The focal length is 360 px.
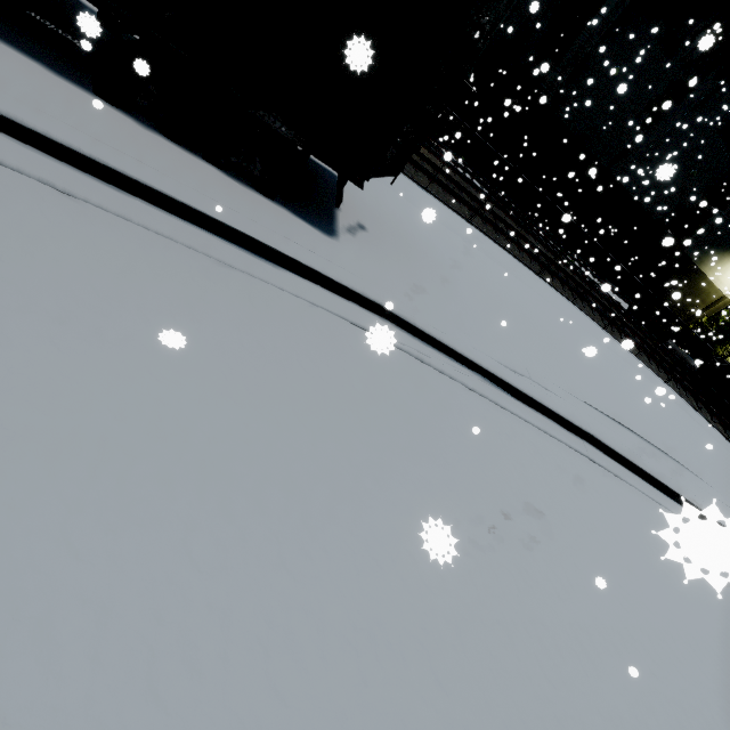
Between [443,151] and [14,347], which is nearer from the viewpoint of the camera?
[14,347]

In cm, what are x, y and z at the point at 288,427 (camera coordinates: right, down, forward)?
(-70, 56, 330)

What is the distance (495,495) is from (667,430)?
9097 millimetres

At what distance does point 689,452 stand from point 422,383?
997 centimetres

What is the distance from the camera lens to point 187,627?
2055mm

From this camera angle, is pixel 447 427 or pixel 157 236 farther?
pixel 447 427

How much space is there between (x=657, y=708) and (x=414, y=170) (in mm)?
13346

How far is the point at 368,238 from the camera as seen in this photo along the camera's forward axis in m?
6.39

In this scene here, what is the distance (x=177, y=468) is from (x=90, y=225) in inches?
100

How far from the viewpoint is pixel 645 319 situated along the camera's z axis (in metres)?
24.0

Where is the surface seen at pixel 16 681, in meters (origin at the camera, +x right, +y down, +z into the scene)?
(-1.55, 1.41, 1.62)

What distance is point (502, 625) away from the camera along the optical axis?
3299 mm

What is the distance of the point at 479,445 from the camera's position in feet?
16.1

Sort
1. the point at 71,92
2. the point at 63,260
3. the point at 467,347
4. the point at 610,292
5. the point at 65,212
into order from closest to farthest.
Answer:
the point at 63,260
the point at 65,212
the point at 71,92
the point at 467,347
the point at 610,292

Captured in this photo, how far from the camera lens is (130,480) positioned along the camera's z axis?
2.34 metres

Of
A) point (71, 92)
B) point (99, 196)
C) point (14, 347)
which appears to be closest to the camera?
point (14, 347)

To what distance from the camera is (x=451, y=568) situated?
3.37m

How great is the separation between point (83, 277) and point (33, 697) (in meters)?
2.76

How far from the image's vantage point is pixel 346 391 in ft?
13.2

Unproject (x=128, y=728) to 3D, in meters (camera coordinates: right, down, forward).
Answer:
(-1.12, 1.71, 1.72)

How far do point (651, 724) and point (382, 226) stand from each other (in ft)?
25.2

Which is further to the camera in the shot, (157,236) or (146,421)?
(157,236)

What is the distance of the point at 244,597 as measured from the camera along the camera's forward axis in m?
2.31
